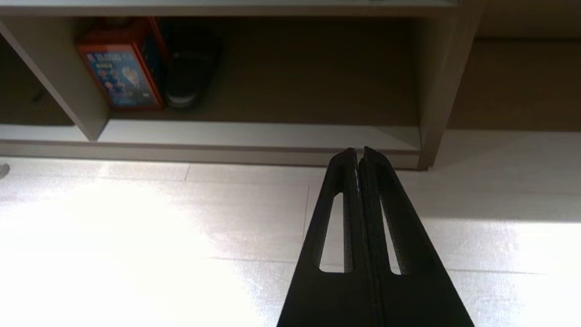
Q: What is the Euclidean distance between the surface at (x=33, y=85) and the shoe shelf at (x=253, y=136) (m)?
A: 0.663 metres
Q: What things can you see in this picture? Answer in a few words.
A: Shelf unit, red box, dark object, pale floor, black gripper
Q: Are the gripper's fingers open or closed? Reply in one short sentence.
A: The gripper's fingers are closed, with their tips together.
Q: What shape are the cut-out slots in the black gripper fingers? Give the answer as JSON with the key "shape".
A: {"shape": "long and narrow, tapering towards the fingertips"}
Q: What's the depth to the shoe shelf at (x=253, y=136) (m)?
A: 0.920 metres
